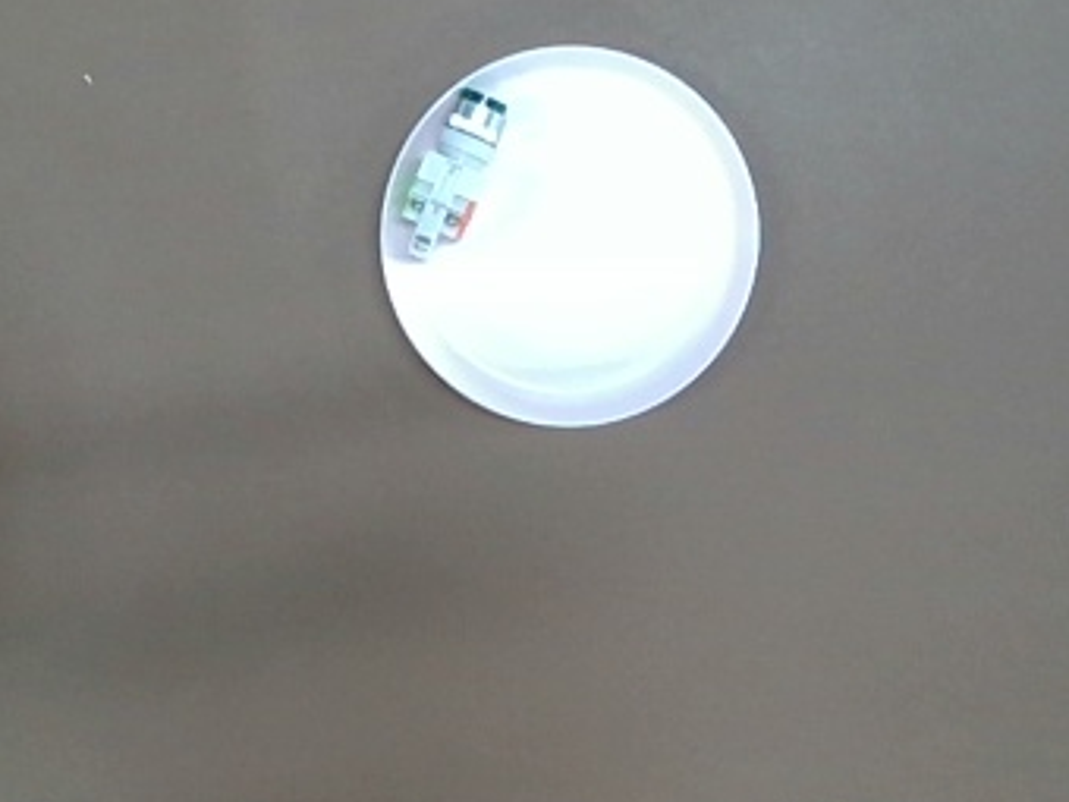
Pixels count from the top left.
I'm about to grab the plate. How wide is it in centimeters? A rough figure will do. approx. 18 cm
